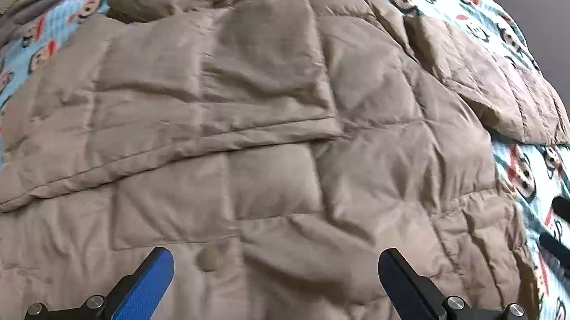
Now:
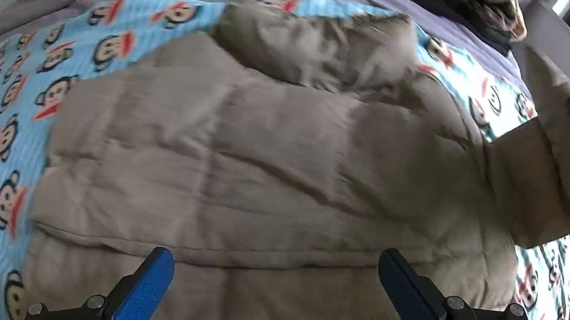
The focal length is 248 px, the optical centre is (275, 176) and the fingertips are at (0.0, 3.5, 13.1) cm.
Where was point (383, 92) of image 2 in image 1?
out of view
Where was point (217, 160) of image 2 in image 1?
[99, 97]
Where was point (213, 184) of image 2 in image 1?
[96, 115]
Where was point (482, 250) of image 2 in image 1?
[421, 117]
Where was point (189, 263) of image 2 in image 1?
[86, 189]
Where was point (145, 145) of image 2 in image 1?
[54, 110]
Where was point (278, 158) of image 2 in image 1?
[143, 75]
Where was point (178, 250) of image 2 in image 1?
[75, 178]
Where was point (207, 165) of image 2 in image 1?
[92, 104]
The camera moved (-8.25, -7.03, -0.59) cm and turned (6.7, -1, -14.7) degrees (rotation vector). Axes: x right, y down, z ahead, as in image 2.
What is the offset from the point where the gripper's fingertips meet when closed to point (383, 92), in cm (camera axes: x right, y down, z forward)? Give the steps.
Same point in image 1: out of view, so can't triangulate
Depth ≈ 23.4 cm
Right of the camera ≈ 11.4 cm
Down from the camera ≈ -8.9 cm
Offset = (right, down, depth) - fingertips = (11.4, -8.9, 23.4) - (0.0, 3.5, 13.1) = (11.4, -12.4, 10.3) cm
Between the fingers? no
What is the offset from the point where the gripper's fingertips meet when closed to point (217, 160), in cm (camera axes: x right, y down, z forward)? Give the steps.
Same point in image 1: (99, 97)
Lens distortion: too large to triangulate
Depth ≈ 17.5 cm
Right of the camera = (x - centre x) * depth / focal length = (217 - 275) * 17.5 / 248 = -4.1 cm
Down from the camera = (y - centre y) * depth / focal length = (160 - 176) * 17.5 / 248 = -1.1 cm
Offset = (right, down, depth) - fingertips = (-4.1, -1.1, 17.5) - (0.0, 3.5, 13.1) = (-4.1, -4.6, 4.4) cm
Between the fingers? no
